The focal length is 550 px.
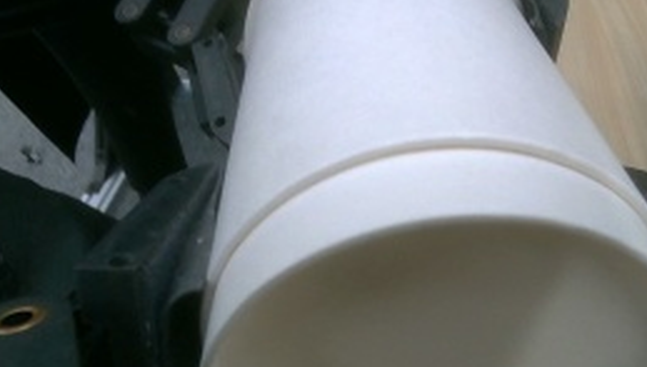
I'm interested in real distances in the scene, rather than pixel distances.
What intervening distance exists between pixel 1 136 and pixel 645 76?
62.09 inches

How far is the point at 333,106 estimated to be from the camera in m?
0.06

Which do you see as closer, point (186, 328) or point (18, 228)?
point (186, 328)

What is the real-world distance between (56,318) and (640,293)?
0.215 feet

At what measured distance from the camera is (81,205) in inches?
17.47

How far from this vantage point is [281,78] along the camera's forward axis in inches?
3.02

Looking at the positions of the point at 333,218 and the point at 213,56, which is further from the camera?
the point at 213,56

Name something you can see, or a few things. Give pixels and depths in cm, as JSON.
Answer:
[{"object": "cup", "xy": [393, 58], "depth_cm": 6.7}]

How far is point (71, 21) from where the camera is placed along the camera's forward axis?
41.6 cm

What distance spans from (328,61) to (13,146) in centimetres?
158.9

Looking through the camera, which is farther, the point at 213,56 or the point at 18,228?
the point at 18,228

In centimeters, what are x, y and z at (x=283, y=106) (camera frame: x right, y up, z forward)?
(-0.5, 1.0, 7.0)

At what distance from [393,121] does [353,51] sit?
0.02 metres

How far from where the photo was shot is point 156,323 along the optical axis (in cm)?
6.9

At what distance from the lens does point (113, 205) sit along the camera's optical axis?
1205 mm

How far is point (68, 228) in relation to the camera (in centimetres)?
40.3

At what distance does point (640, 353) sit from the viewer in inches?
2.52

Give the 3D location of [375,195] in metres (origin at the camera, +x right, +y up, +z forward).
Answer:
(0.005, -0.001, 0.050)
